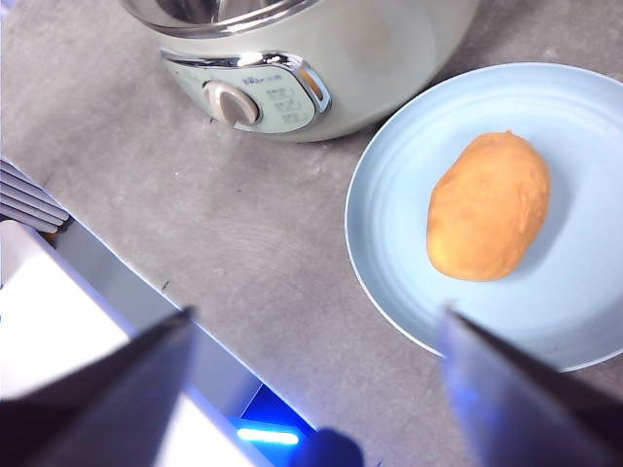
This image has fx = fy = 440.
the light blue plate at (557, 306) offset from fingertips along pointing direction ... 10.6 cm
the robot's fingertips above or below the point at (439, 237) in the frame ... below
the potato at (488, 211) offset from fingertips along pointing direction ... 10.7 cm
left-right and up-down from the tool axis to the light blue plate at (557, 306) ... right 13.8 cm / down 6.0 cm
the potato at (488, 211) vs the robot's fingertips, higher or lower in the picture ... higher
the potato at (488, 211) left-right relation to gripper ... right
